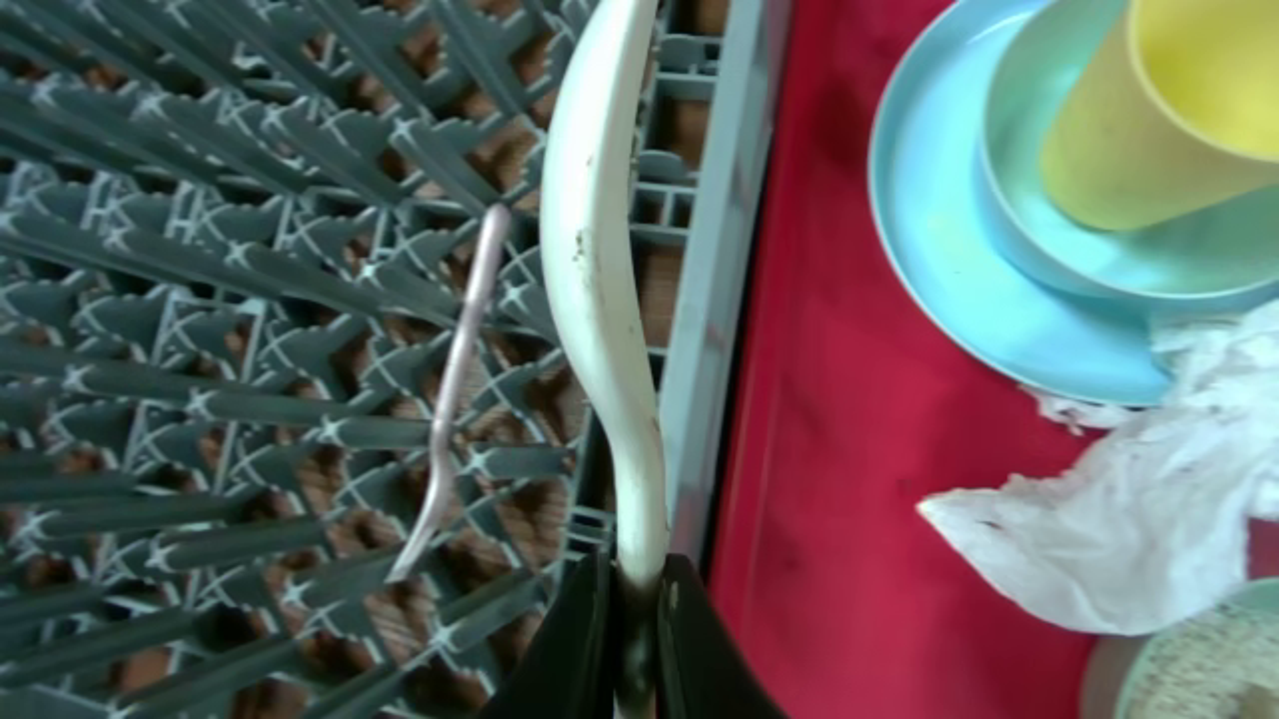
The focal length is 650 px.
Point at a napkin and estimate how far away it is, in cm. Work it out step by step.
Position in the image: (1108, 542)
Opposite edges: (1100, 409), (1214, 604)
Apparent size = √((1214 − 1100)² + (604 − 409)²) = 226 px
Physical size ≈ 7.2 cm
Distance from the camera = focal length × physical size ÷ apparent size = 650 × 7.2 ÷ 226 = 20.7 cm
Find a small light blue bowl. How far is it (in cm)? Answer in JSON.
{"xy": [1192, 266], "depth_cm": 22.6}
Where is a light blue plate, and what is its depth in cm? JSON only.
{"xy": [1068, 342], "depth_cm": 25.0}
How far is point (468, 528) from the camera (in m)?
0.288
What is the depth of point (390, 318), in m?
0.302
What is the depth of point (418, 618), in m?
0.290
